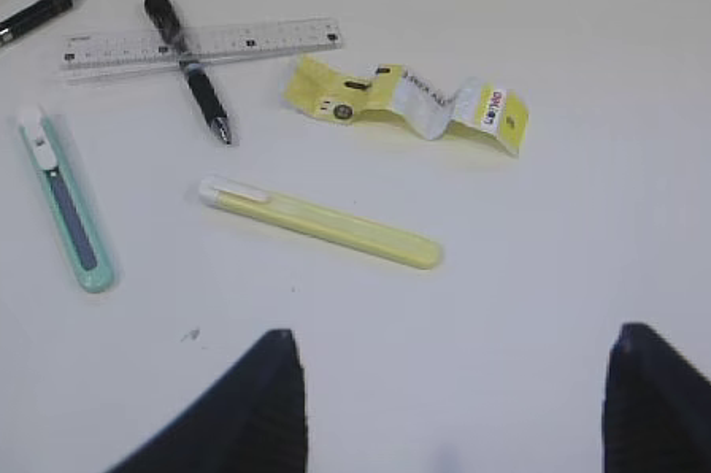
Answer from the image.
Measured against the claw, the black pen at (157, 2) lies left.
Relative to the end effector, the yellow waste paper at (322, 92) falls on the left.
Along the gripper's pointing direction, the yellow waste paper at (322, 92) lies ahead of the fingertips by 34.1 centimetres.
Ignoring sideways offset, the black pen at (157, 2) is ahead of the fingertips along the tool axis by 39.8 centimetres.
